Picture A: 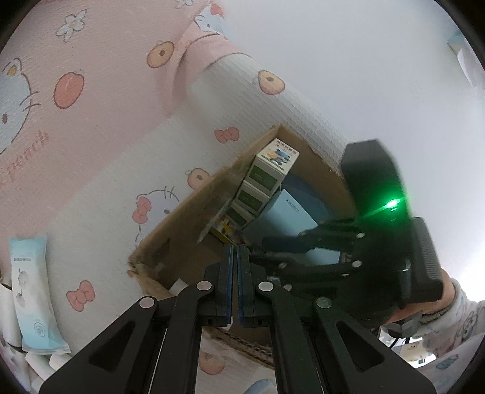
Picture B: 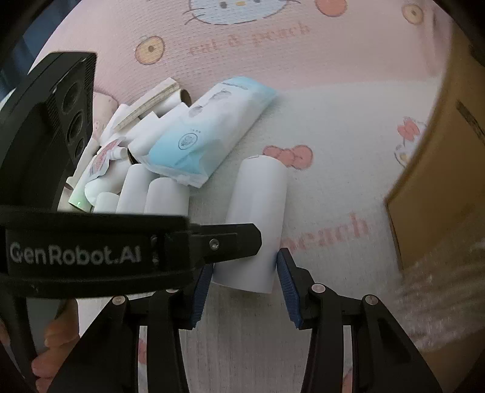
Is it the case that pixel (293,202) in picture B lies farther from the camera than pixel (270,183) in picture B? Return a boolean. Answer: true
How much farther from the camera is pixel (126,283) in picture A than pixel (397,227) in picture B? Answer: 12.5 centimetres
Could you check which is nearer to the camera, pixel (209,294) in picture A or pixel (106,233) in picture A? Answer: pixel (209,294) in picture A
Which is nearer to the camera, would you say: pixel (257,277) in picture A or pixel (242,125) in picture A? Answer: pixel (257,277) in picture A
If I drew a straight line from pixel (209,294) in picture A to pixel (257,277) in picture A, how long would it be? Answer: roughly 2.8 centimetres
